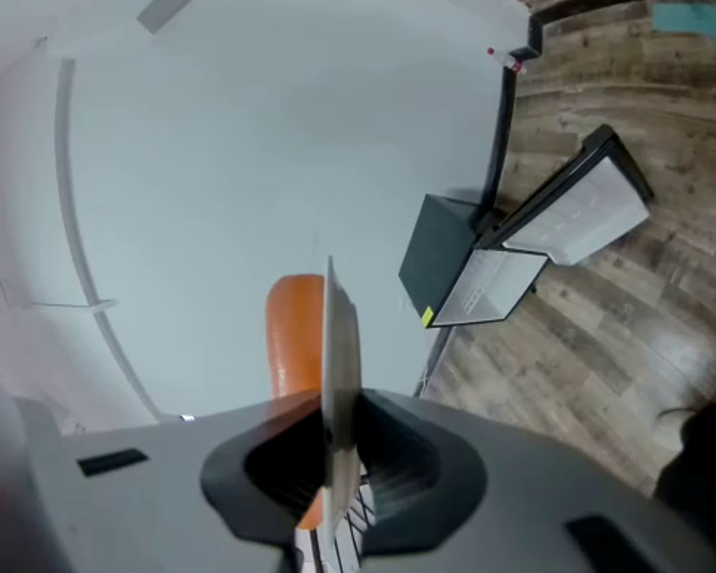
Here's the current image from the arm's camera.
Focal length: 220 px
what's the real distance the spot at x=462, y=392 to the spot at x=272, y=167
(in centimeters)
About 156.8cm apart.
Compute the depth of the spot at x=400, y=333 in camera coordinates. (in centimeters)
The camera is 130.9cm from the spot at x=400, y=333.
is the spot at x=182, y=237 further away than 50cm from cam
yes
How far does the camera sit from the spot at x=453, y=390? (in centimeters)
Somewhere near 134.7cm.
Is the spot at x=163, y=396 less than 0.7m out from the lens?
no
